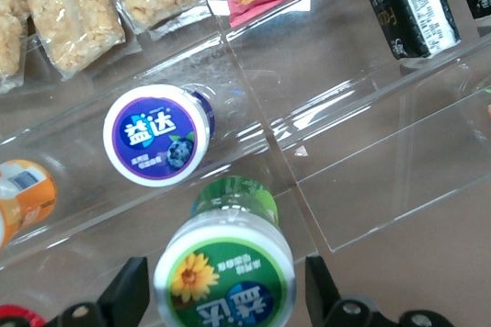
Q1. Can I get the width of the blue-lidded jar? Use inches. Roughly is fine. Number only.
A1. 2

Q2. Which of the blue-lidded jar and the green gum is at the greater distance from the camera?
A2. blue-lidded jar

